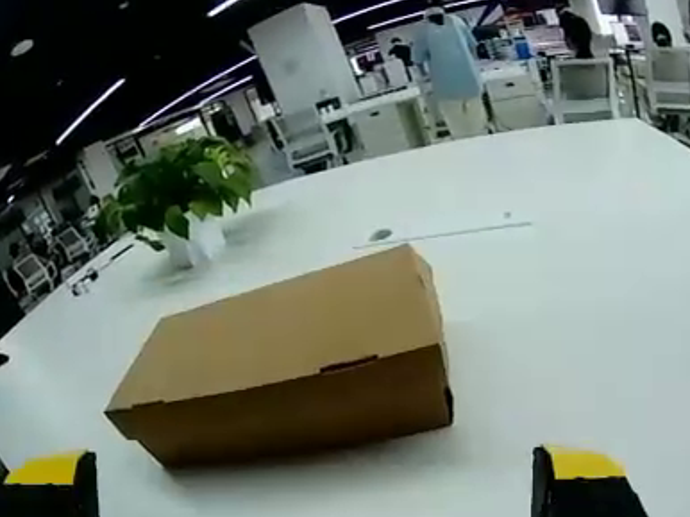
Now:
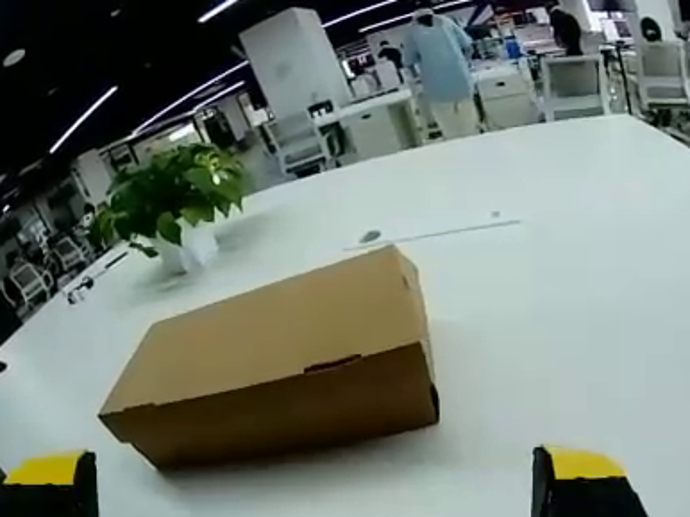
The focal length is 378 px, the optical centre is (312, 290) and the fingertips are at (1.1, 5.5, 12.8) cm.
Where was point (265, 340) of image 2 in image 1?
[278, 338]
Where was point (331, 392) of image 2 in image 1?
[344, 393]
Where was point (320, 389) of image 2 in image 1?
[333, 389]
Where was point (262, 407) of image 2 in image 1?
[270, 407]
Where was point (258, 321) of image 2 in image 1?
[270, 318]
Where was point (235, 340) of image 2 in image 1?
[247, 338]
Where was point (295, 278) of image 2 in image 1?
[307, 275]
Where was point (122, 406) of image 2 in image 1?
[130, 403]
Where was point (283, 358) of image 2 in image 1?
[294, 357]
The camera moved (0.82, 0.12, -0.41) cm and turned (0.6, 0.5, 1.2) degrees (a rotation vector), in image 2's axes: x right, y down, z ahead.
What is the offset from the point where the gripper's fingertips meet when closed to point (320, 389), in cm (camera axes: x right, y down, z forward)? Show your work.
Match in image 1: (333, 389)
Lens distortion: small
Without the rotation = (333, 389) rotated by (-0.6, -0.5, -1.2) degrees = (332, 393)
Disparity in x = 332 - 320 = 12 px
Pixels from centre = 332 - 312 = 20 px
Depth = (focal length · move right - pixels from centre · move ahead) / disparity = (378 · 0.82 - 20 · (-0.41)) / 12 = (309.96 - (-8.2)) / 12 = 318.16 / 12 = 26.5 cm
Right of the camera ≈ 0.6 cm
Down from the camera ≈ 7.1 cm
Offset = (right, down, depth) - fingertips = (0.6, 7.1, 26.5) - (1.1, 5.5, 12.8) = (-0.5, 1.6, 13.7) cm
Would the fingertips close on that exact spot? no
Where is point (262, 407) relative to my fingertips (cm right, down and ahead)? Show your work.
Match in image 1: (270, 407)
Lens distortion: too large to triangulate
Estimated depth ≈ 27.2 cm
Right of the camera ≈ -3.8 cm
Down from the camera ≈ 8.8 cm
Offset = (right, down, depth) - fingertips = (-3.8, 8.8, 27.2) - (1.1, 5.5, 12.8) = (-4.9, 3.3, 14.4) cm
Would the fingertips close on that exact spot? no
